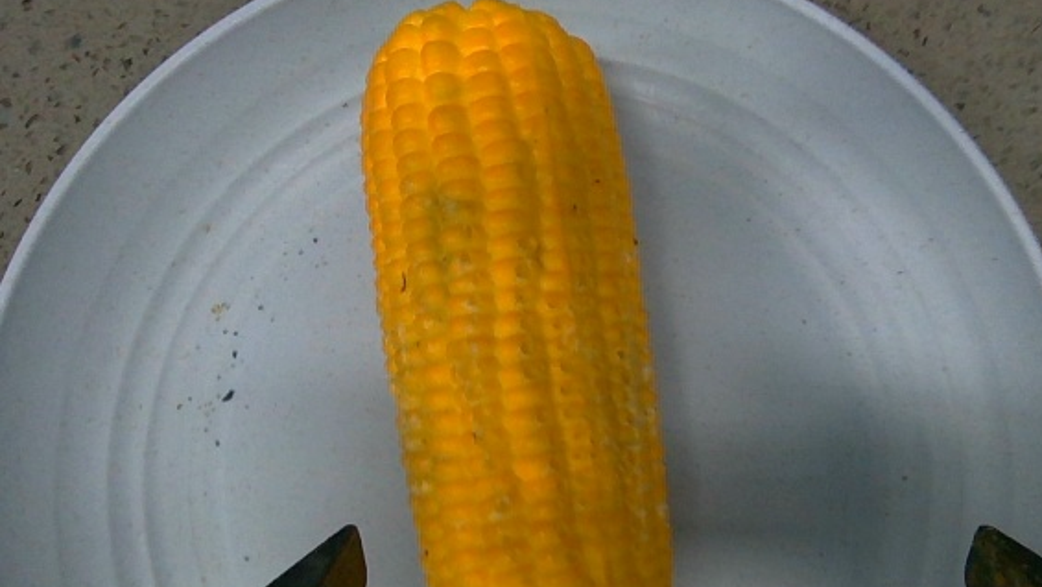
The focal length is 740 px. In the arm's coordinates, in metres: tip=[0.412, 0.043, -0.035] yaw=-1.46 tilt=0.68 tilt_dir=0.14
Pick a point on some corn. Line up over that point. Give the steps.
Corn: at (519, 408)
Going straight down, the gripper lands at: (639, 535)
Error right in the image ~ -0.020 m
Error up in the image ~ 0.020 m
Image right, in the arm's axes = (cos(yaw), sin(yaw)) = (cos(-1.46), sin(-1.46)) = (0.111, -0.994)
Image up, in the arm's axes = (-sin(yaw), cos(yaw)) = (0.994, 0.111)
Move = error right * image right + error up * image up = -0.020 * (0.111, -0.994) + 0.020 * (0.994, 0.111) = (0.018, 0.022) m
Target = tip + move = (0.412, 0.043) + (0.018, 0.022) = (0.430, 0.065) m
Distance to move = sqrt(0.018**2 + 0.022**2) = 0.028 m
Lined up already (within 0.02 m)? 0.028 >= 0.02, so no
